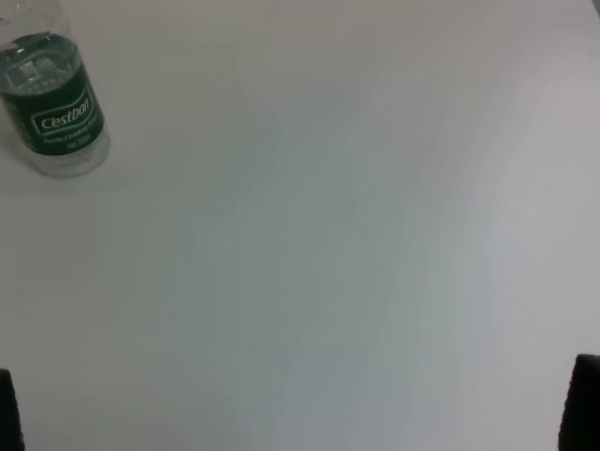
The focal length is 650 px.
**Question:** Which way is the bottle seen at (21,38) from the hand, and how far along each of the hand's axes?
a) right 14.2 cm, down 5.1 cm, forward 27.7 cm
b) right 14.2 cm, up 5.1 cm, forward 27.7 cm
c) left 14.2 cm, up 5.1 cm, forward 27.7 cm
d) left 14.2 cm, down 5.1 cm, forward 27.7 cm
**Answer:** c) left 14.2 cm, up 5.1 cm, forward 27.7 cm

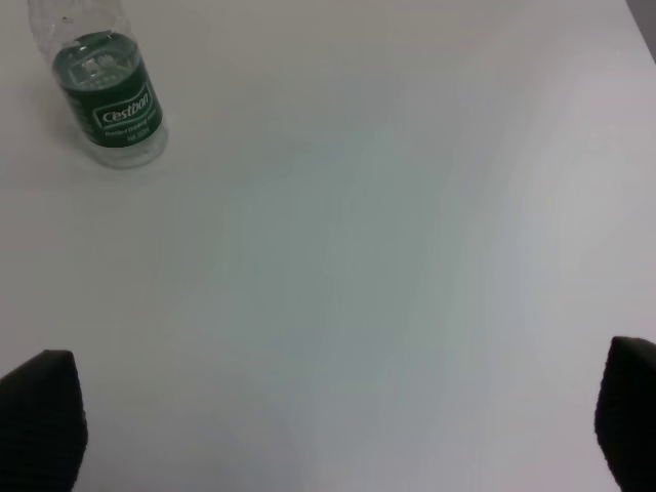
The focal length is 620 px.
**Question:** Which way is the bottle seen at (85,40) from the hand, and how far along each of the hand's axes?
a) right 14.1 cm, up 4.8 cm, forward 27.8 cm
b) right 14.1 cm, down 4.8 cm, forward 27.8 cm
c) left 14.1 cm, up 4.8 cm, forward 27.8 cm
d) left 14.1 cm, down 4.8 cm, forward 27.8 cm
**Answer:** c) left 14.1 cm, up 4.8 cm, forward 27.8 cm

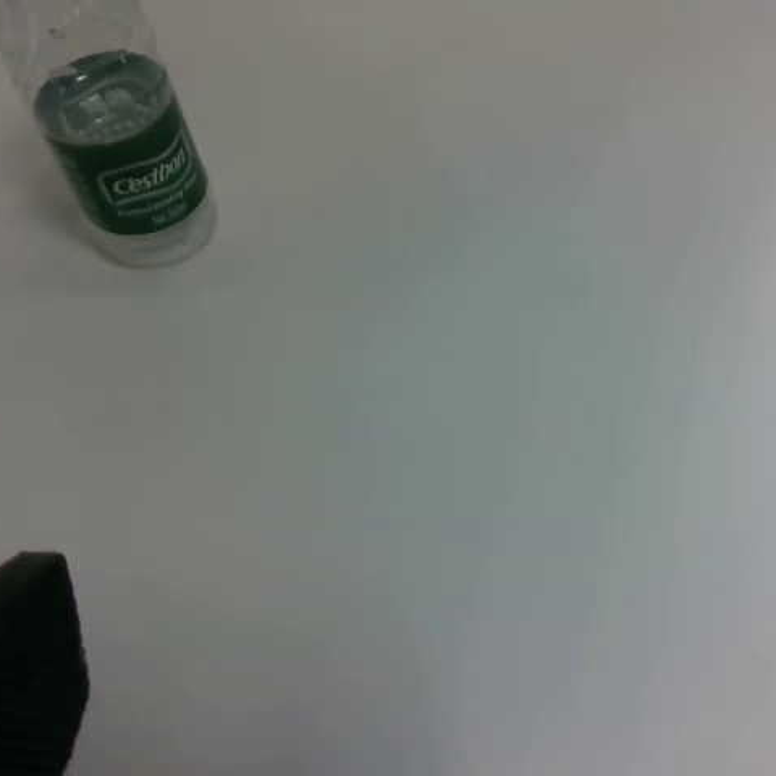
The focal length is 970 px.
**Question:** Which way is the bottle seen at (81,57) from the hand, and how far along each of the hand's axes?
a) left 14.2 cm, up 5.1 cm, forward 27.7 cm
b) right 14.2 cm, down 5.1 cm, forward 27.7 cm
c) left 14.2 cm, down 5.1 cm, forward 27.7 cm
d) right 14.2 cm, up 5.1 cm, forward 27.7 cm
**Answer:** a) left 14.2 cm, up 5.1 cm, forward 27.7 cm

